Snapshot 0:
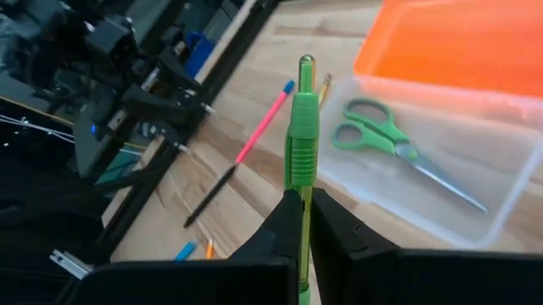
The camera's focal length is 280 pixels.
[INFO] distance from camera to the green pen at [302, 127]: 0.096 metres
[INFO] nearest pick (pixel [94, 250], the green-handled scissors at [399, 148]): the green-handled scissors at [399, 148]
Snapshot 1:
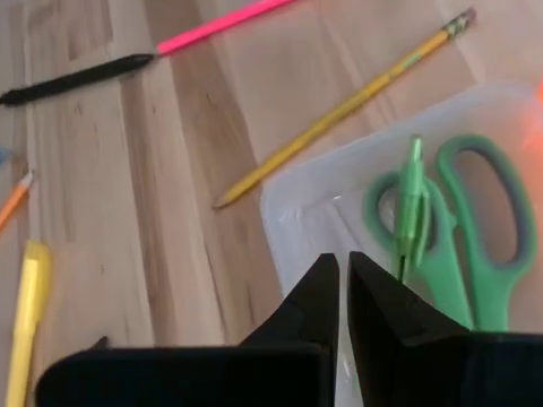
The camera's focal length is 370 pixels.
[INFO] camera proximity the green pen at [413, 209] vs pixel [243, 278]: the green pen at [413, 209]
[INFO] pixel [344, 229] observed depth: 0.194 metres
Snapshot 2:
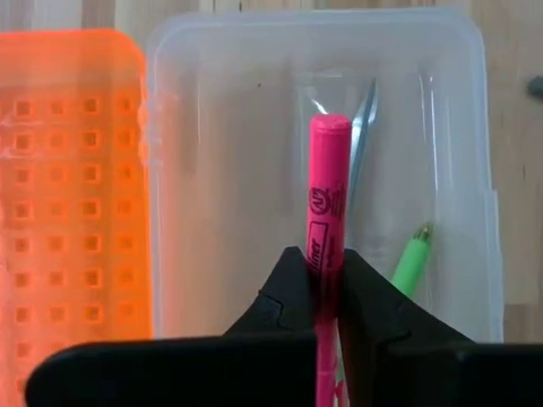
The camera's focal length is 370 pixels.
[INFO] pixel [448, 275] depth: 0.167 metres
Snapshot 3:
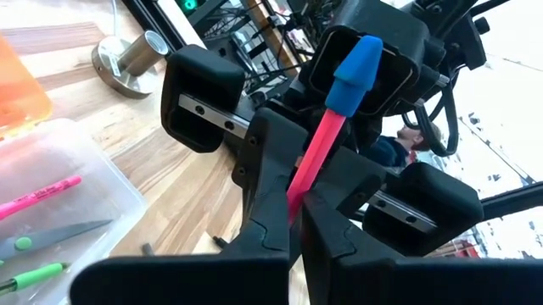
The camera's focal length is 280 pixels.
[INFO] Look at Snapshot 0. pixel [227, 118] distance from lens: 0.574 metres
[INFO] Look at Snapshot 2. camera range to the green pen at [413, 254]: 0.159 metres
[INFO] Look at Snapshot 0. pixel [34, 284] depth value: 2.420 metres
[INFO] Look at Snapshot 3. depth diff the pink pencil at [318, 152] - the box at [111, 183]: -0.210 metres
